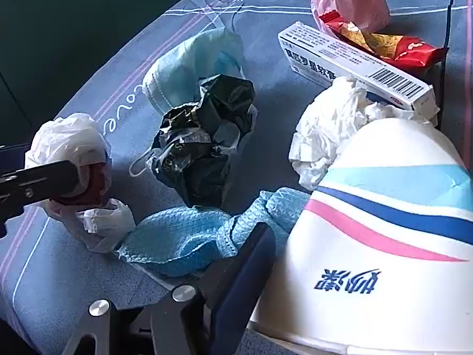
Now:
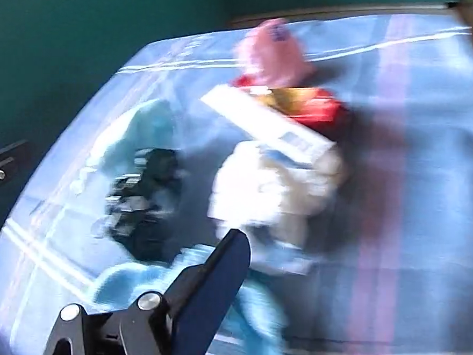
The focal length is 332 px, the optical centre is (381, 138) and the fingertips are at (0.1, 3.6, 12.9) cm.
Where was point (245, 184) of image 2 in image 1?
[335, 123]
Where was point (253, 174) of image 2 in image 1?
[347, 110]
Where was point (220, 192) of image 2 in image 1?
[304, 130]
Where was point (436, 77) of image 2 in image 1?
out of view
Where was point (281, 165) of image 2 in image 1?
[378, 103]
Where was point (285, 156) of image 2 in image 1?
[378, 95]
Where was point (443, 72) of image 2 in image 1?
out of view
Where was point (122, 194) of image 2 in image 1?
[176, 126]
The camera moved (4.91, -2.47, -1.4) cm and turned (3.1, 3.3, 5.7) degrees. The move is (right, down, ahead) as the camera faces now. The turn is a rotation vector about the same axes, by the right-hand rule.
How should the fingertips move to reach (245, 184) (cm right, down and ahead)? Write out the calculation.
Match in image 1: (335, 123)
Lens distortion: too large to triangulate
Depth ≈ 18.0 cm
Right of the camera ≈ -7.9 cm
Down from the camera ≈ 2.7 cm
Offset = (right, down, depth) - fingertips = (-7.9, 2.7, 18.0) - (0.1, 3.6, 12.9) = (-8.0, -0.9, 5.1) cm
Between the fingers? no
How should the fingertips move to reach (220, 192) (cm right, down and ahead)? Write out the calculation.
Match in image 1: (304, 130)
Lens distortion: too large to triangulate
Depth ≈ 19.3 cm
Right of the camera ≈ -10.4 cm
Down from the camera ≈ 3.4 cm
Offset = (right, down, depth) - fingertips = (-10.4, 3.4, 19.3) - (0.1, 3.6, 12.9) = (-10.5, -0.2, 6.4) cm
Between the fingers? no
